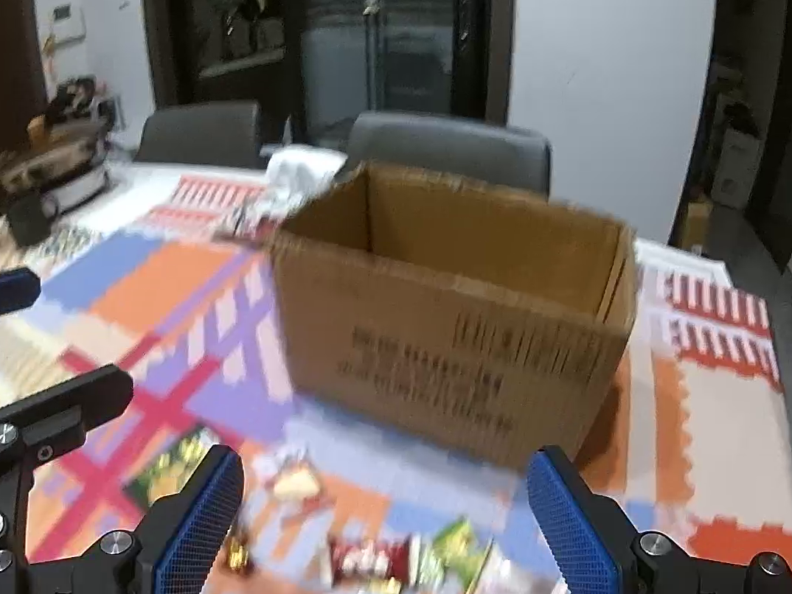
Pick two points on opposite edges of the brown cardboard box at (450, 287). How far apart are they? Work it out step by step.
Physical size ≈ 20.3 cm
Opposite edges: (404, 427), (485, 184)
Size in pixels = sqrt((485 - 404)^2 + (427 - 184)^2) = 256 px
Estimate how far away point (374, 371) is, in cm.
31.5
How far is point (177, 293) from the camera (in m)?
0.506
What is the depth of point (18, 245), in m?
0.642
